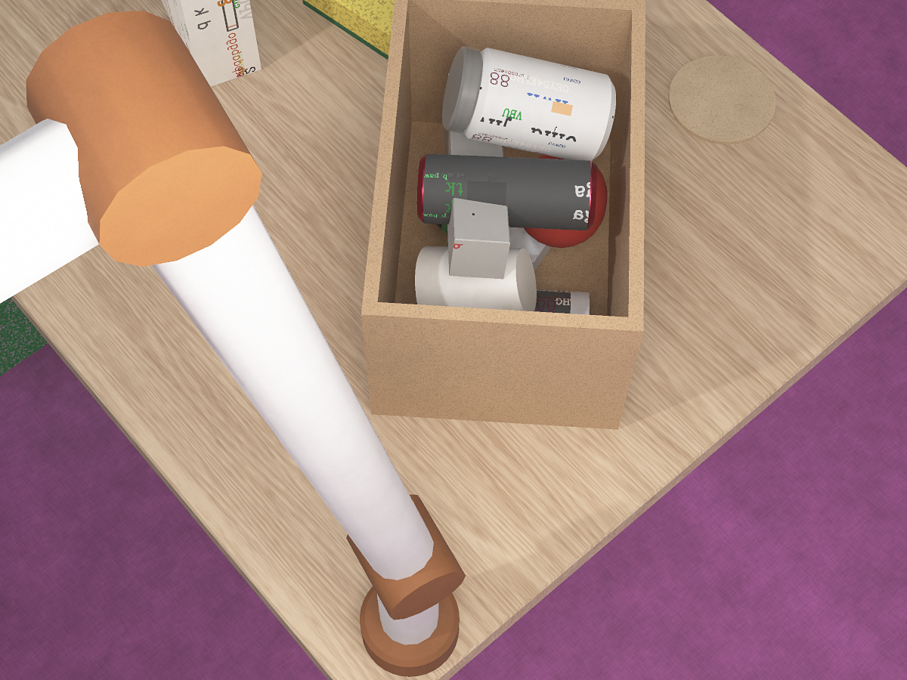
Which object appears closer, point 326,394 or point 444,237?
point 326,394

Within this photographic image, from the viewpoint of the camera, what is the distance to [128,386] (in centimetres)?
120.9

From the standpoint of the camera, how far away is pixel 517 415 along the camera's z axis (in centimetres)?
118.3

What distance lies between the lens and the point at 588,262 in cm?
126.3

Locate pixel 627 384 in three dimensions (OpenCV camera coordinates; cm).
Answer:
(13.2, 3.3, 112.0)

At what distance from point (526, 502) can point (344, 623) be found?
171mm

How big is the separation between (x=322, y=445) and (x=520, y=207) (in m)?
0.447

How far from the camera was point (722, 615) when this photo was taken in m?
2.101

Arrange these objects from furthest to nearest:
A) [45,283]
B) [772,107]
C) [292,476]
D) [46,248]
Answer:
[772,107] > [45,283] > [292,476] > [46,248]

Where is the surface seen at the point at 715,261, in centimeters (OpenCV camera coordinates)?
(22.4, -6.7, 126.8)

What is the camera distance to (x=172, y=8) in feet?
4.344

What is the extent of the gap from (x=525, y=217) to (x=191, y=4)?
36.1cm

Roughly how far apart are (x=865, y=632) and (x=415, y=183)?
114.5 centimetres

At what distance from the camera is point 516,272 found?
110.7cm

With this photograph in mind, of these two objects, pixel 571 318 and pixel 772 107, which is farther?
pixel 772 107

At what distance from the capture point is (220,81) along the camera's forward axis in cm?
134.8

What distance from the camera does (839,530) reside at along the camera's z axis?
2162mm
